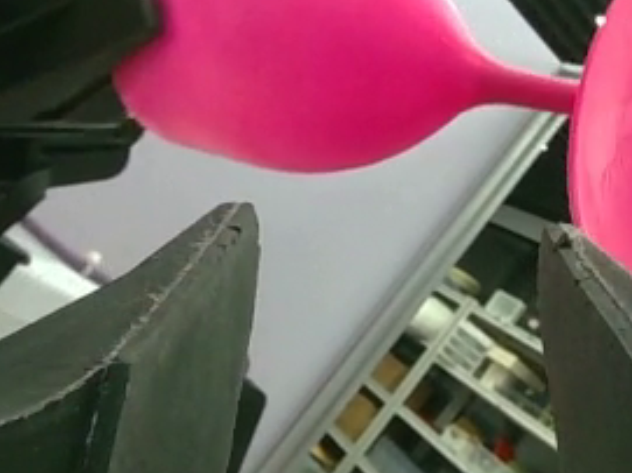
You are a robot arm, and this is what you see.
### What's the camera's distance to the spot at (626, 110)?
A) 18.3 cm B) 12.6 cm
A

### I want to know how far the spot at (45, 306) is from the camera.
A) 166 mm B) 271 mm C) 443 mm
C

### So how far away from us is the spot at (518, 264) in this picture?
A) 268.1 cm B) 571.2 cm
B

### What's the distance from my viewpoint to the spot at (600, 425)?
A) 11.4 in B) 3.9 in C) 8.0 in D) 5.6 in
B

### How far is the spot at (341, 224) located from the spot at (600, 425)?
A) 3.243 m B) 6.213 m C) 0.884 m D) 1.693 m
C

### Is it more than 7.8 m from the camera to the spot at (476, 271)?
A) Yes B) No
B

